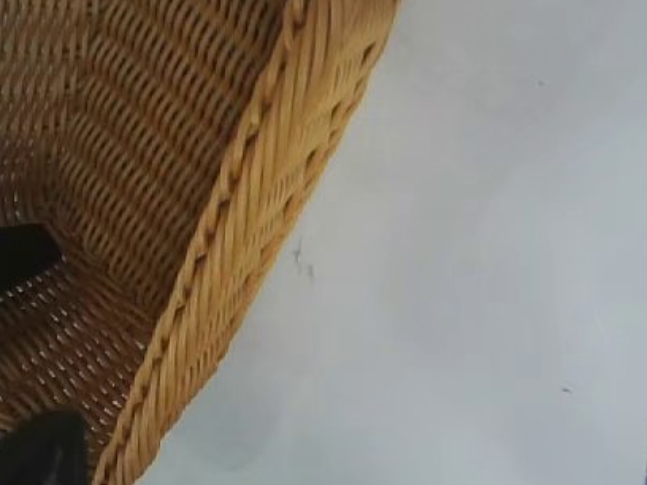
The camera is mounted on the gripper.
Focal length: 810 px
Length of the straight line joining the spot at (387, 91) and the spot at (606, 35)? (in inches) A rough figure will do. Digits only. 3
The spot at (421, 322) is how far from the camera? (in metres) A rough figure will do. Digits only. 0.29
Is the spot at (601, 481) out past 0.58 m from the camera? No
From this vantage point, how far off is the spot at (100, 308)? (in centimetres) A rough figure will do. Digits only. 37
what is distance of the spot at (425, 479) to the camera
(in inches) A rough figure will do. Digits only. 13
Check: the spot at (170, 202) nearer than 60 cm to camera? Yes
